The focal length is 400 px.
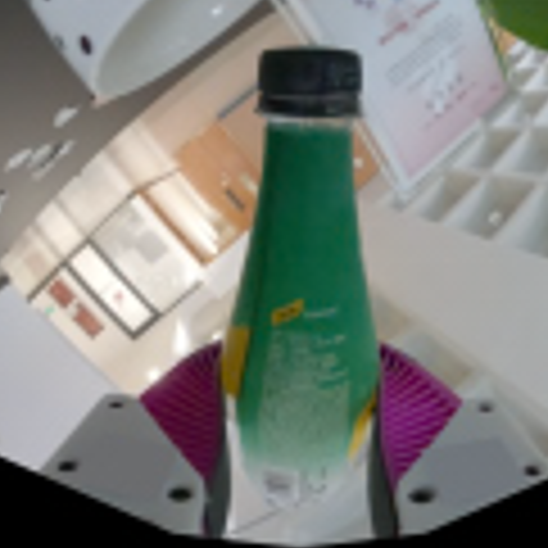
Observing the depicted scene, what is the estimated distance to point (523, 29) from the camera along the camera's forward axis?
0.47 meters

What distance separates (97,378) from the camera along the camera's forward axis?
3.40m

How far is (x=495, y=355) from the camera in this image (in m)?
2.71

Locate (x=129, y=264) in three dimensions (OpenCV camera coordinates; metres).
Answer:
(-2.908, -0.086, 7.631)

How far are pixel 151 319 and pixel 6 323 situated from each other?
222.11 inches

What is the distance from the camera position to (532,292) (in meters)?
2.81

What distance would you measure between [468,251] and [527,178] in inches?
48.61

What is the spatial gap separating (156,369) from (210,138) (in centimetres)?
445.0

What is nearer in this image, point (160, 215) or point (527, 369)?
point (527, 369)

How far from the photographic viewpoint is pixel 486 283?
3.31 metres

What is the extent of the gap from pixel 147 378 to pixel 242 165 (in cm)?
448.0

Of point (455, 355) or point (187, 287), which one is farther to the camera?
point (187, 287)

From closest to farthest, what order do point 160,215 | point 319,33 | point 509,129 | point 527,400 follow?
1. point 319,33
2. point 527,400
3. point 509,129
4. point 160,215

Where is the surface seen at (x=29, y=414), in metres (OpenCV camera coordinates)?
(-1.712, 1.100, 2.255)

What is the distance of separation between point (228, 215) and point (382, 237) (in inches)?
141.83

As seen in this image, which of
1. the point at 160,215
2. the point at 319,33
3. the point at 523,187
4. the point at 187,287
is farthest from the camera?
the point at 187,287

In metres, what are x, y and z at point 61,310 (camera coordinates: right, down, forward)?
(-4.356, 0.949, 7.315)

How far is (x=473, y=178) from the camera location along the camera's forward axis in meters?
4.92

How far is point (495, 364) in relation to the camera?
104.80 inches

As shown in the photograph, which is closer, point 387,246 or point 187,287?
point 387,246

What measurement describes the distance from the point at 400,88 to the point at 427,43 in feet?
0.21

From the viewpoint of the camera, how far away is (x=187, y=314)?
26.898ft

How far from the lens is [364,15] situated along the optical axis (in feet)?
1.08
